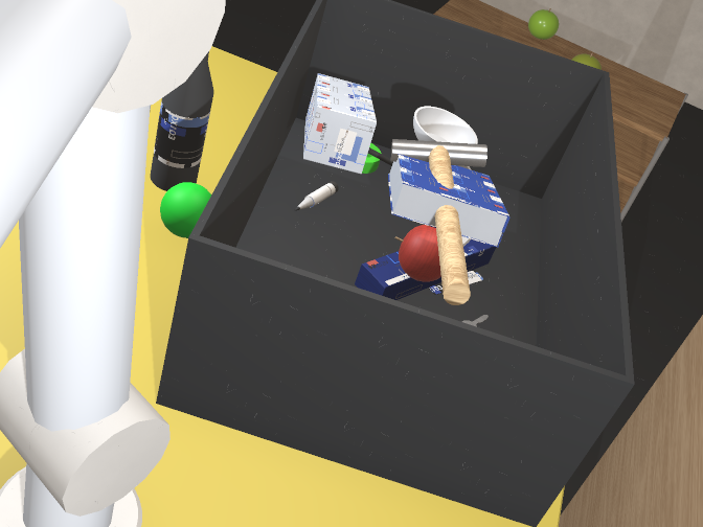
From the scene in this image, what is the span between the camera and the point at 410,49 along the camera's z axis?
1.293 m

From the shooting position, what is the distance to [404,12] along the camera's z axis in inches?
49.67

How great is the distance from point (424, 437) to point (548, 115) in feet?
1.977

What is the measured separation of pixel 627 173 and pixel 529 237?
1024 mm

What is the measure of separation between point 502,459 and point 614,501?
77.2 cm

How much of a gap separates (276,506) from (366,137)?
1.514 feet

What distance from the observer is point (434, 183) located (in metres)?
1.005

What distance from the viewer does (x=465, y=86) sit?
131.2 cm

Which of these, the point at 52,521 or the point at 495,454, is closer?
the point at 52,521

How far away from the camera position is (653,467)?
1.449m

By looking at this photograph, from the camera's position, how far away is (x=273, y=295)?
815mm

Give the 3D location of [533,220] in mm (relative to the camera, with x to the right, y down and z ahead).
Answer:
(261, -62, 1352)

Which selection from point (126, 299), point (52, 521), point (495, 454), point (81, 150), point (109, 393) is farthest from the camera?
point (495, 454)

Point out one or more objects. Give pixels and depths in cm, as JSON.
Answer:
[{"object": "bottle", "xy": [182, 130], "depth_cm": 112.6}, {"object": "box", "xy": [339, 123], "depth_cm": 111.8}, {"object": "bowl", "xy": [441, 127], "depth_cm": 119.5}, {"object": "marker", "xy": [318, 196], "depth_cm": 123.3}]

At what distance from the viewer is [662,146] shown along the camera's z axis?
2.145 meters

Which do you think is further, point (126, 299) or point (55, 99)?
point (126, 299)

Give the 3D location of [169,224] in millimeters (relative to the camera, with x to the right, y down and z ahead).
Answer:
(-213, -46, 1094)

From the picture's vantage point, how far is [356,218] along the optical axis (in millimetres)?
1244
